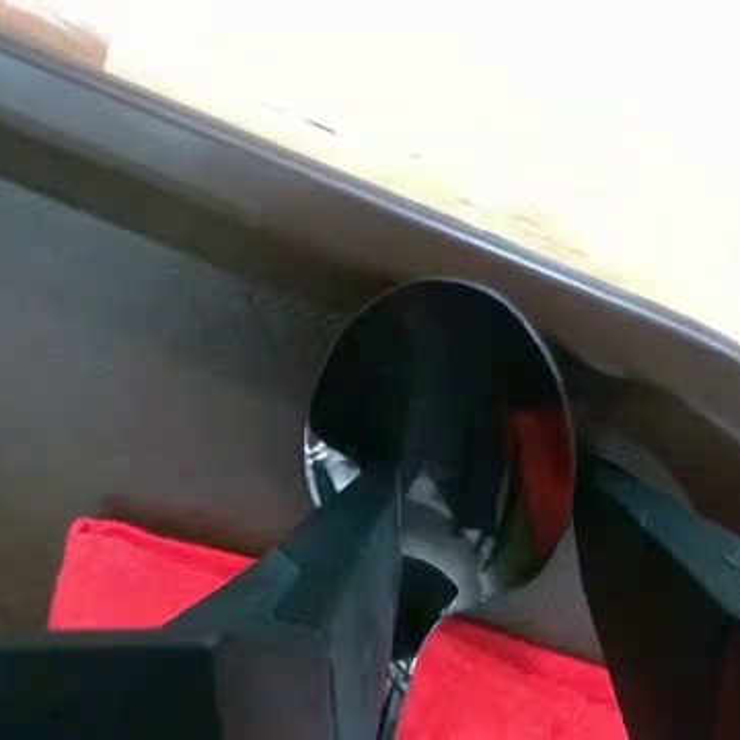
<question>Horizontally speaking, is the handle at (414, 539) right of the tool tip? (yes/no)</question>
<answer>No</answer>
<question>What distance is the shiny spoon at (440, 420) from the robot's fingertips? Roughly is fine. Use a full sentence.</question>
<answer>Measured from the fingertips, the shiny spoon at (440, 420) is 2 centimetres away.</answer>
